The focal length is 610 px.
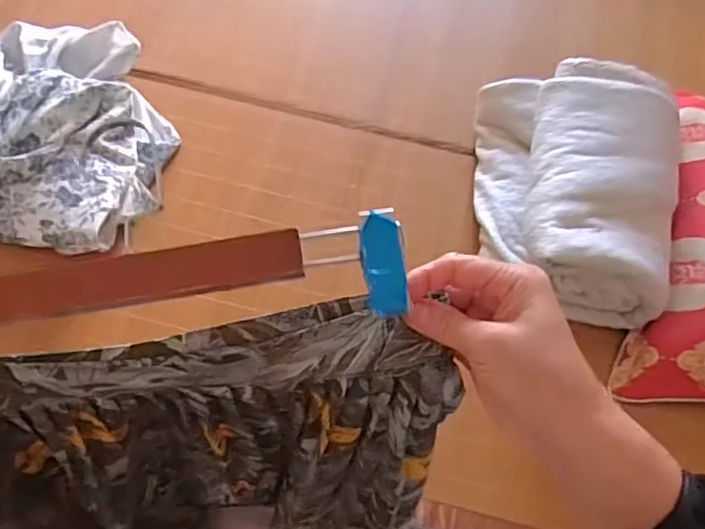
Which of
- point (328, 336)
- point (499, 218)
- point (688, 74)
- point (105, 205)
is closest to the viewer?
point (328, 336)

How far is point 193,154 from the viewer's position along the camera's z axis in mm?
1138

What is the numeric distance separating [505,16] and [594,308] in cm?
77.7

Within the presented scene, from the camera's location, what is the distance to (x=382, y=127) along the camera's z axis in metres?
1.242

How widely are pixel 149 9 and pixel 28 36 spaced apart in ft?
0.886

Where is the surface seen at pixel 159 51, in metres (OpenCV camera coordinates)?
(-0.406, -0.446, 1.244)

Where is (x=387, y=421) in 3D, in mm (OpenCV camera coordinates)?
(25, 113, 441)

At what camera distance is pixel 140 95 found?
1165 mm

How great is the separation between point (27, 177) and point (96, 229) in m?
0.156

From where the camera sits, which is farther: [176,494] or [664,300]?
[664,300]

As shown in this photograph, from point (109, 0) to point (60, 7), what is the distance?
109mm

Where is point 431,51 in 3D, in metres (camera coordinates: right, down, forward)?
(0.178, -0.486, 1.399)

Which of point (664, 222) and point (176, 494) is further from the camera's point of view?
point (664, 222)

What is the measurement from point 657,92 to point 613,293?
14.96 inches

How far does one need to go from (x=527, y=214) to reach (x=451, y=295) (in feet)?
2.301

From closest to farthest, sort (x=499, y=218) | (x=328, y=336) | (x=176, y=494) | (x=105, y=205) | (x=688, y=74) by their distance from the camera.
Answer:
(x=328, y=336)
(x=176, y=494)
(x=105, y=205)
(x=499, y=218)
(x=688, y=74)

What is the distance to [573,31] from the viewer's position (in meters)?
1.472

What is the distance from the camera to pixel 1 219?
999 millimetres

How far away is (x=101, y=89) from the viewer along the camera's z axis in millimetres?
1053

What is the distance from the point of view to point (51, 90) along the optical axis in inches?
40.96

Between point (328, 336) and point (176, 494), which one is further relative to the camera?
point (176, 494)

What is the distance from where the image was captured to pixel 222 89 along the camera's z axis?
1.253 metres

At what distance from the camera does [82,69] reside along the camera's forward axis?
3.899ft
